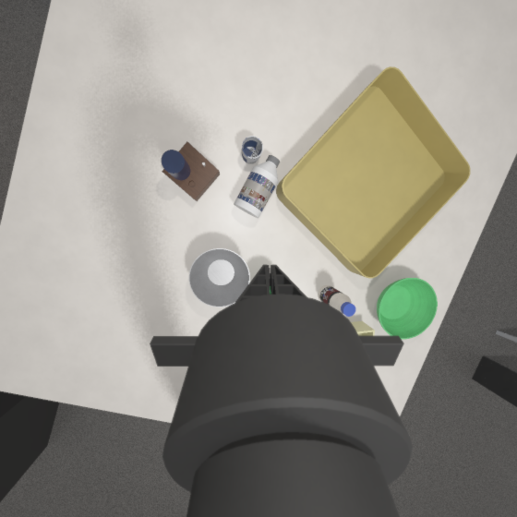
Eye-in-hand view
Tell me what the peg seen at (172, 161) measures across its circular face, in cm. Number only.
4.3
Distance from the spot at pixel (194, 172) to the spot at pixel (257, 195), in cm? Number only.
14.8
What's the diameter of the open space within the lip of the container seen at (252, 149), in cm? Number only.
4.3
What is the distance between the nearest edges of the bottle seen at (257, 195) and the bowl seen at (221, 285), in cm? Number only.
9.5
